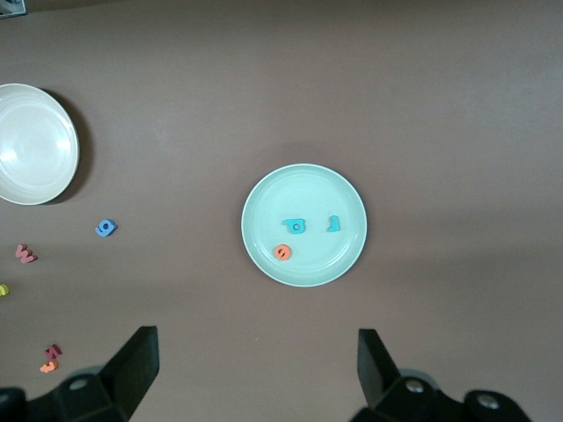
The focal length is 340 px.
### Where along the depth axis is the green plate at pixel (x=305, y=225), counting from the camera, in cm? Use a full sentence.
The green plate at pixel (x=305, y=225) is at a depth of 56.0 centimeters.

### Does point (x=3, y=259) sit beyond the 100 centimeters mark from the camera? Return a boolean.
False

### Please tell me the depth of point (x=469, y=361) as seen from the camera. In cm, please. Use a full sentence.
In this image, the depth of point (x=469, y=361) is roughly 57.4 centimeters.

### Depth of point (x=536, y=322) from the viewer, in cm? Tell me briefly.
The depth of point (x=536, y=322) is 55.4 centimeters.

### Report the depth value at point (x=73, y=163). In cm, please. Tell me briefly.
The range from the camera to point (x=73, y=163) is 56.2 centimeters.

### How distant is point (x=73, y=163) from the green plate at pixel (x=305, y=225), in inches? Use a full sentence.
The segment joining the green plate at pixel (x=305, y=225) and point (x=73, y=163) has a length of 15.7 inches.

